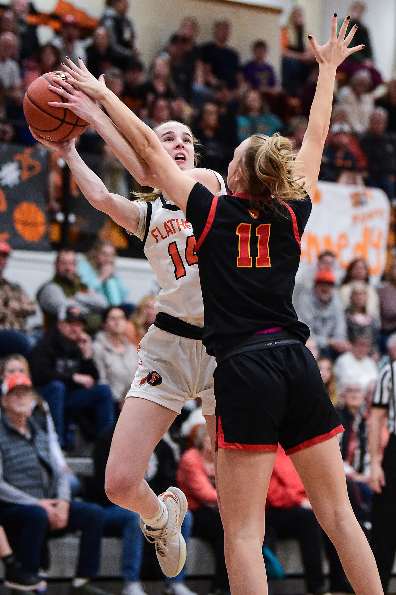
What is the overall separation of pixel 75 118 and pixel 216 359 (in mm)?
1649

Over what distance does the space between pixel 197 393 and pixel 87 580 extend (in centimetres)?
498

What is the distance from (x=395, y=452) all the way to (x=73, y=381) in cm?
414

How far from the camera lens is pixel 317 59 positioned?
24.6ft

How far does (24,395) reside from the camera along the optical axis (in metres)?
12.6

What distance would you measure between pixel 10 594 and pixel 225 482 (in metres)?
5.94

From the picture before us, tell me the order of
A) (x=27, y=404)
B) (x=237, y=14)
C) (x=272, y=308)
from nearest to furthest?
(x=272, y=308)
(x=27, y=404)
(x=237, y=14)

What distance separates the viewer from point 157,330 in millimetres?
7500

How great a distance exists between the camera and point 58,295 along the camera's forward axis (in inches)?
620

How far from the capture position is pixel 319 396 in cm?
607

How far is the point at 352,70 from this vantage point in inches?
1091

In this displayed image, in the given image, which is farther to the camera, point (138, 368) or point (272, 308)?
point (138, 368)

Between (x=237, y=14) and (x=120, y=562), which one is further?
(x=237, y=14)

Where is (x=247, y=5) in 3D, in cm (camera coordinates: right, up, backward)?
(88, 520, -2769)

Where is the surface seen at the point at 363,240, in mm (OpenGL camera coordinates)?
(2244, 780, -21152)

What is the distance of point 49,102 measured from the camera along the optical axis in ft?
22.9

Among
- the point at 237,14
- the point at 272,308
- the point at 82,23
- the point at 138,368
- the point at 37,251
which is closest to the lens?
the point at 272,308

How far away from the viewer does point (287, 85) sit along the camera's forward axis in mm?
27785

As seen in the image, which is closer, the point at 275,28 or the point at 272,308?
the point at 272,308

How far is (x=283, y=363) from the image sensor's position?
5989mm

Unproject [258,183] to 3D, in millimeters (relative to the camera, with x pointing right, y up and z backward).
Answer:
(240, 455, -6210)

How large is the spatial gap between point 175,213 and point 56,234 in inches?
419

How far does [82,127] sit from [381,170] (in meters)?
16.2
